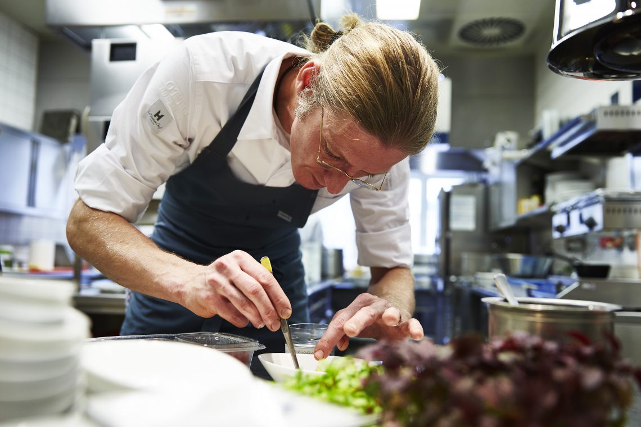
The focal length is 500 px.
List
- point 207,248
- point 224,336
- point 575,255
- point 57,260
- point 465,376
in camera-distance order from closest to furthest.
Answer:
point 465,376 < point 224,336 < point 207,248 < point 575,255 < point 57,260

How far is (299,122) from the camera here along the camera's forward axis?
1.27 m

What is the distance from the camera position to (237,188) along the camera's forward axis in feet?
4.75

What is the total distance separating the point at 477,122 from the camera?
6.09m

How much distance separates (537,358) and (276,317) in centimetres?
60

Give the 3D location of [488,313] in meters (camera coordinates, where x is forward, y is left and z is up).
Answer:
(0.80, -0.27, -0.16)

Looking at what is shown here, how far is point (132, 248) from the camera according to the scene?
118 centimetres

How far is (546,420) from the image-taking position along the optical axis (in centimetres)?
40

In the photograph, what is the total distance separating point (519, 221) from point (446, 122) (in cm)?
121

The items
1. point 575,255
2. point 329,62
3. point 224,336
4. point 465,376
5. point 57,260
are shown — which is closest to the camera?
point 465,376

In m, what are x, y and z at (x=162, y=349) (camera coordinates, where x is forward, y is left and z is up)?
(0.60, 0.19, -0.16)

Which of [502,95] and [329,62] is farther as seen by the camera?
[502,95]

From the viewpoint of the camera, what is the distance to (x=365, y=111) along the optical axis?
109 cm

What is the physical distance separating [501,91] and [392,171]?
5.07 metres

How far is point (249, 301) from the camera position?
3.30ft

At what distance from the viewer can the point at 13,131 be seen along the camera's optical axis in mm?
4918

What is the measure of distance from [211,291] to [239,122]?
0.55 m

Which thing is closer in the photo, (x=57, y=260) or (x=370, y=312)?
(x=370, y=312)

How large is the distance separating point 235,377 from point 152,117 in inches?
36.9

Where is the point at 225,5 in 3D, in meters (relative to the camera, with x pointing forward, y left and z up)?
(2.74, 0.52, 1.13)

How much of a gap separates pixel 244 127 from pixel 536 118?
543 centimetres

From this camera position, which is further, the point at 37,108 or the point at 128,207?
the point at 37,108

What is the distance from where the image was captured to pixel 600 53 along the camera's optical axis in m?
1.02
